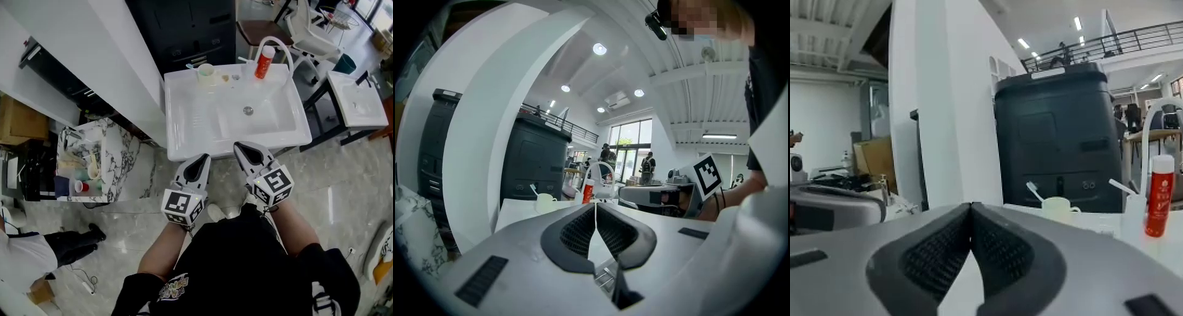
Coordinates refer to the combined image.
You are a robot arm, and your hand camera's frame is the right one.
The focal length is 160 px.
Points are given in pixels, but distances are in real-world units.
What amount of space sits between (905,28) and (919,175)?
4.782ft

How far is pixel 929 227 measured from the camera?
0.080m

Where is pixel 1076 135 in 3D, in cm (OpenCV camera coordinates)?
(35.7, -7.8, 60.6)

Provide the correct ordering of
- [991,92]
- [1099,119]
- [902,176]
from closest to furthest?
[1099,119] → [991,92] → [902,176]

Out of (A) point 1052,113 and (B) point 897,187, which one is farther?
(B) point 897,187

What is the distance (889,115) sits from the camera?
1.953 m

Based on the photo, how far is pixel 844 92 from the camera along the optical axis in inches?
104.75

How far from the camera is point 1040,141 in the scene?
662mm

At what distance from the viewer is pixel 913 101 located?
4.390 ft

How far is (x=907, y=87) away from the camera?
4.205 ft

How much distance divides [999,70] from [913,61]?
47.81 inches

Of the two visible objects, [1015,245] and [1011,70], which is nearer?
[1015,245]

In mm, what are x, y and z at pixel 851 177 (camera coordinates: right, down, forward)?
(-1123, 216, 1143)

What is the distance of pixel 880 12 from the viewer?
1.189m

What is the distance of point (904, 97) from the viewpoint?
49.95 inches

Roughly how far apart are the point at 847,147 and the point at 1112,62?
24.658 feet

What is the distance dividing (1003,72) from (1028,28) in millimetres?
4334
